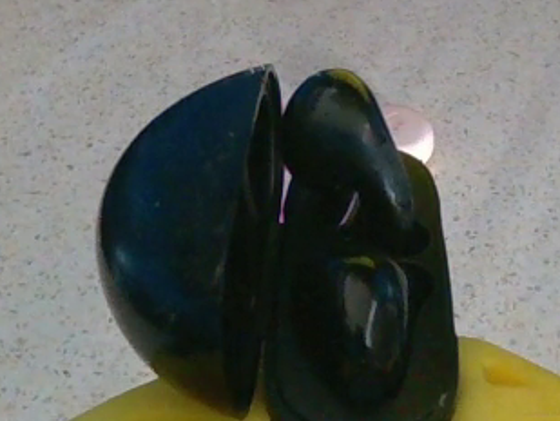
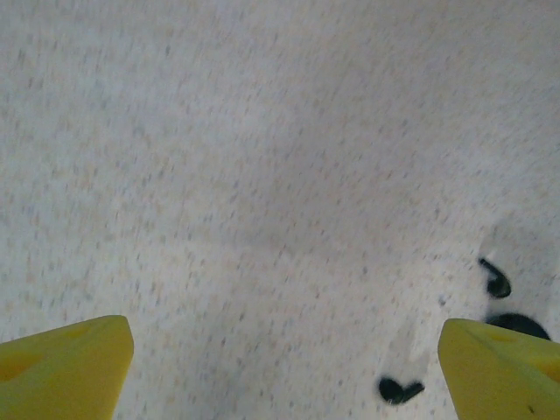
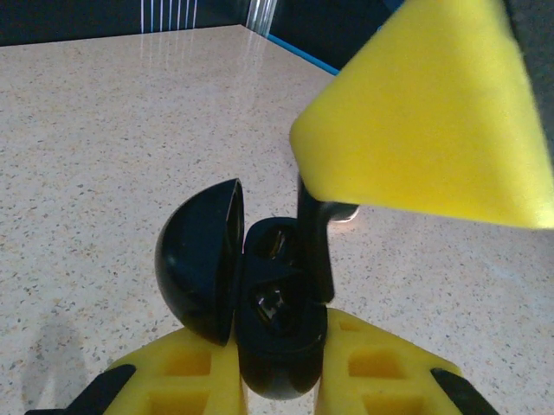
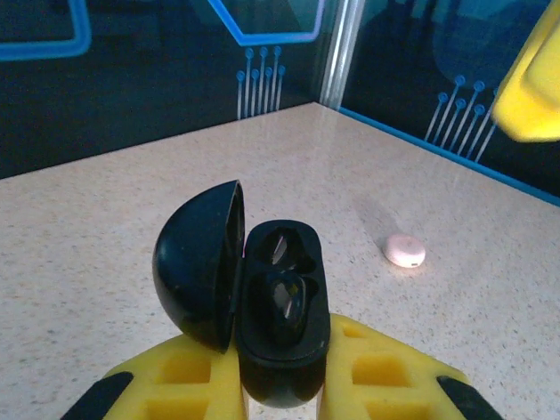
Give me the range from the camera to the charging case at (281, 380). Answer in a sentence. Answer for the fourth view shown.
The distance between the lens and the charging case at (281, 380) is 6.7cm.
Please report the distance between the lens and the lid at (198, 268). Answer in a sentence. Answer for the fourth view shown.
The distance between the lens and the lid at (198, 268) is 6.5cm.
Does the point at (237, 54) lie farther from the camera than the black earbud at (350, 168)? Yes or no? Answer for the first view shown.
Yes
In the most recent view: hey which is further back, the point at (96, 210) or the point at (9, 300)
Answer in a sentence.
Out of the point at (96, 210) and the point at (9, 300), the one further from the camera is the point at (96, 210).
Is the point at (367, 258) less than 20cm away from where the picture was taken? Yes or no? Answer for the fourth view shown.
No
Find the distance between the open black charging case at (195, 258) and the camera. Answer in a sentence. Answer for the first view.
From the lens, the open black charging case at (195, 258) is about 6.6cm away.
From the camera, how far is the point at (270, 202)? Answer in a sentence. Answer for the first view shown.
Relative to the camera, the point at (270, 202) sits at a depth of 8.4cm.
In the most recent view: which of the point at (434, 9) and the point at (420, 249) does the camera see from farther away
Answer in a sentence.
Seen from the camera, of the point at (434, 9) and the point at (420, 249) the further one is the point at (434, 9).
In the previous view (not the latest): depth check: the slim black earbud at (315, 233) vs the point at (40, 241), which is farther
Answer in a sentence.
Between the slim black earbud at (315, 233) and the point at (40, 241), the object deeper in the scene is the point at (40, 241).
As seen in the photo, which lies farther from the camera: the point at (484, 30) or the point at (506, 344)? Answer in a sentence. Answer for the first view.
As for the point at (484, 30) and the point at (506, 344), the farther away is the point at (484, 30).
